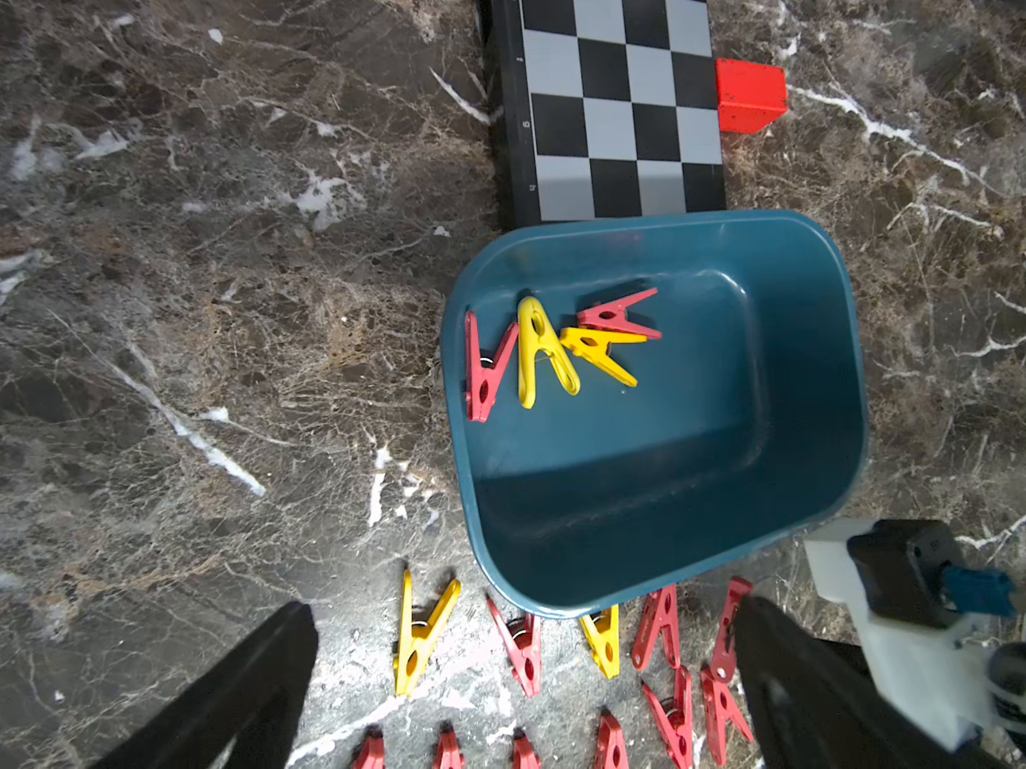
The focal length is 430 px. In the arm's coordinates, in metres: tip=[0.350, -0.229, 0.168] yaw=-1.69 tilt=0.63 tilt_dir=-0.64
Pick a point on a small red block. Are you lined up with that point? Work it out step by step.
Small red block: pixel (749, 94)
Going straight down, the gripper lands at: (425, 490)
Error right in the image ≈ 0.203 m
Error up in the image ≈ 0.233 m
Image right, in the arm's axes = (cos(yaw), sin(yaw)) = (cos(-1.69), sin(-1.69)) = (-0.119, -0.993)
Image up, in the arm's axes = (-sin(yaw), cos(yaw)) = (0.993, -0.119)
Move = error right × image right + error up × image up = 0.203 × (-0.119, -0.993) + 0.233 × (0.993, -0.119) = (0.207, -0.229) m
Target = tip + move = (0.350, -0.229) + (0.207, -0.229) = (0.557, -0.458) m
Length of the move = √(0.207² + (-0.229)²) = 0.309 m
Lined up (within 0.02 m)? 0.309 ≥ 0.02, so no
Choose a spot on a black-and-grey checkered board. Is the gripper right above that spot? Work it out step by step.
Black-and-grey checkered board: pixel (621, 113)
Going straight down, the gripper lands at: (425, 490)
Error right in the image ≈ 0.105 m
Error up in the image ≈ 0.201 m
Image right, in the arm's axes = (cos(yaw), sin(yaw)) = (cos(-1.69), sin(-1.69)) = (-0.119, -0.993)
Image up, in the arm's axes = (-sin(yaw), cos(yaw)) = (0.993, -0.119)
Move = error right × image right + error up × image up = 0.105 × (-0.119, -0.993) + 0.201 × (0.993, -0.119) = (0.187, -0.128) m
Target = tip + move = (0.350, -0.229) + (0.187, -0.128) = (0.537, -0.357) m
Length of the move = √(0.187² + (-0.128)²) = 0.227 m
Lined up (within 0.02 m)? 0.227 ≥ 0.02, so no
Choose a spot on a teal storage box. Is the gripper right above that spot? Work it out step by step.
Teal storage box: pixel (681, 466)
Going straight down, the gripper lands at: (425, 490)
Error right in the image ≈ 0.168 m
Error up in the image ≈ 0.004 m
Image right, in the arm's axes = (cos(yaw), sin(yaw)) = (cos(-1.69), sin(-1.69)) = (-0.119, -0.993)
Image up, in the arm's axes = (-sin(yaw), cos(yaw)) = (0.993, -0.119)
Move = error right × image right + error up × image up = 0.168 × (-0.119, -0.993) + 0.004 × (0.993, -0.119) = (-0.016, -0.167) m
Target = tip + move = (0.350, -0.229) + (-0.016, -0.167) = (0.334, -0.396) m
Length of the move = √((-0.016)² + (-0.167)²) = 0.168 m
Lined up (within 0.02 m)? 0.168 ≥ 0.02, so no
